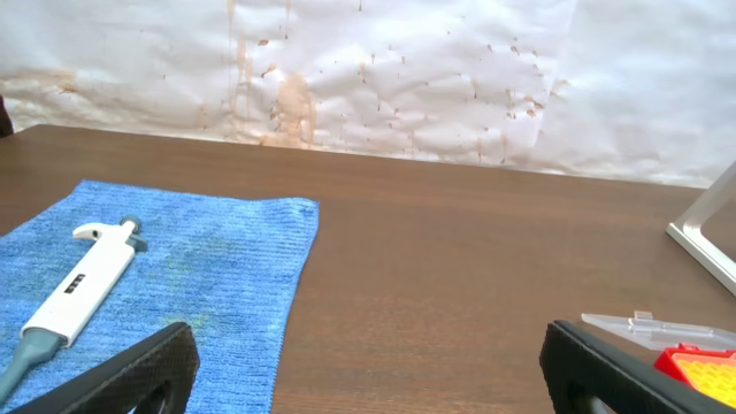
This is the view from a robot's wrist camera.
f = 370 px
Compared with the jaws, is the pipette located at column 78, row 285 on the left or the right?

left

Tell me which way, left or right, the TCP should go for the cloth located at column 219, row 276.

left

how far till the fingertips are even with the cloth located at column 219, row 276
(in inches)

7.8 in

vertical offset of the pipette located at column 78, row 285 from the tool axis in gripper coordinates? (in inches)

down: 4.3 in

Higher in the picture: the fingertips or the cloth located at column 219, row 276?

the cloth located at column 219, row 276

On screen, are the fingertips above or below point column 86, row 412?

above

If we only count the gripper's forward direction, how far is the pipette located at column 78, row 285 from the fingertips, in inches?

5.8 in

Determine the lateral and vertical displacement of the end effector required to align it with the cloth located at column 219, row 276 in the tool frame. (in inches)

left: 5.7 in / down: 5.3 in

